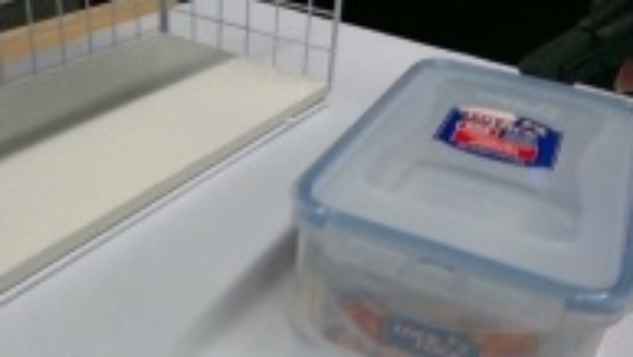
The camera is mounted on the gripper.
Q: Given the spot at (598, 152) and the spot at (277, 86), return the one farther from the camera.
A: the spot at (277, 86)
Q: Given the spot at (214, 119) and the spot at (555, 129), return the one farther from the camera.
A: the spot at (214, 119)
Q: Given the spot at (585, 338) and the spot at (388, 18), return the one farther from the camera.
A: the spot at (388, 18)
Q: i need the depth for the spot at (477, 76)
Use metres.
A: approx. 0.385m
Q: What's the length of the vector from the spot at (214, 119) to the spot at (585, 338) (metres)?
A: approx. 0.263m
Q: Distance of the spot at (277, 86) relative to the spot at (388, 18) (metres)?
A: approx. 0.350m
